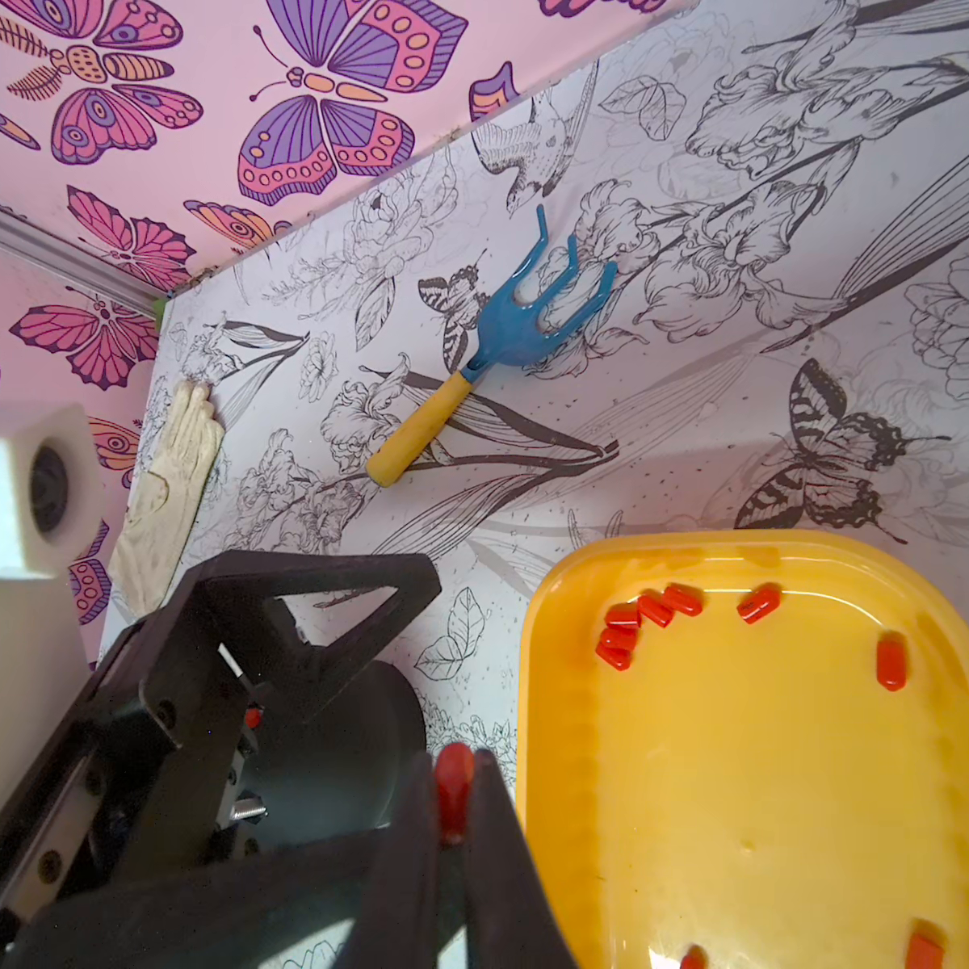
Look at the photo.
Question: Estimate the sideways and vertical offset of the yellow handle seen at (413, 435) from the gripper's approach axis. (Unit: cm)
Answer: Left by 3.0 centimetres, down by 6.7 centimetres

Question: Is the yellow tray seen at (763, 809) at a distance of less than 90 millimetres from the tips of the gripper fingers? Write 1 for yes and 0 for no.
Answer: 0

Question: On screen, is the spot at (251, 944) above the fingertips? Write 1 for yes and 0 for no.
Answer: 0

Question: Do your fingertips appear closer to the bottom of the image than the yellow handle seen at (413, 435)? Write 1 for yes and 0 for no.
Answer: 1

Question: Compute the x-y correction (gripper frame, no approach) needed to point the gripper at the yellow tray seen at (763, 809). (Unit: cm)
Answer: Right by 13.9 centimetres, down by 14.7 centimetres

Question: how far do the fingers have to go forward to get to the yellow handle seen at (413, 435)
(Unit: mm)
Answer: Approximately 308 millimetres

